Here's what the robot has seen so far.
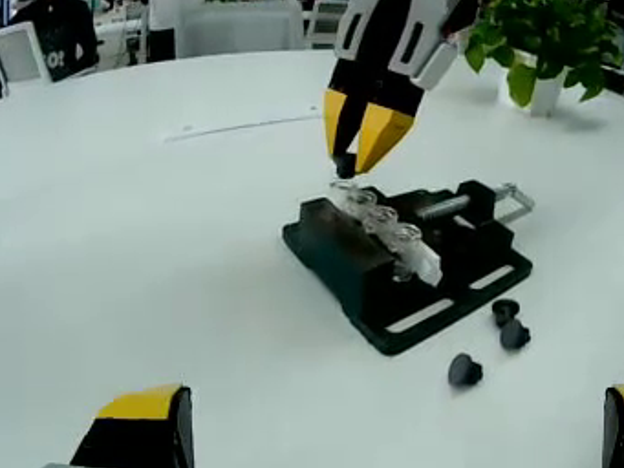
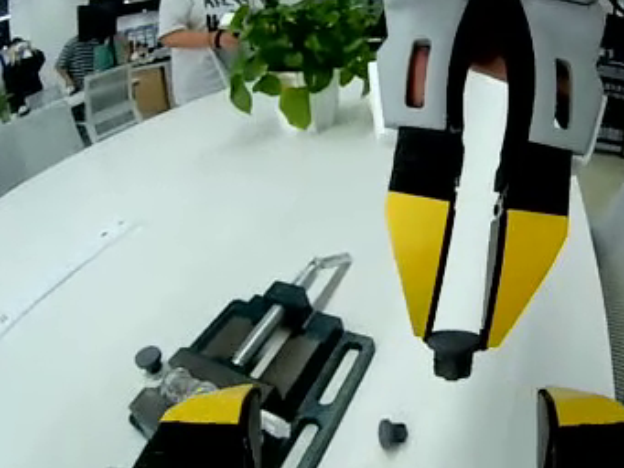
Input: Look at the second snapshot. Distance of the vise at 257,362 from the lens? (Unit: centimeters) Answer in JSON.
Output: {"estimate_cm": 24.6}
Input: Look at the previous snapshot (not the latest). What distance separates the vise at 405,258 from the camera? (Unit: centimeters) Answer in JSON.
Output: {"estimate_cm": 21.7}
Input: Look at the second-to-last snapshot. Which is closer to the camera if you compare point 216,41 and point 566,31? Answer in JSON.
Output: {"estimate": "point 566,31"}
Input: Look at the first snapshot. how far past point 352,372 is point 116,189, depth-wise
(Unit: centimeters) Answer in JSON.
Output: {"estimate_cm": 16.2}
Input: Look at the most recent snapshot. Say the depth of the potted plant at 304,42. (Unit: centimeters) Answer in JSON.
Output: {"estimate_cm": 65.4}
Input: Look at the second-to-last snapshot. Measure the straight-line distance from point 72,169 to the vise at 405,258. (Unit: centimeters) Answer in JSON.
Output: {"estimate_cm": 40.6}
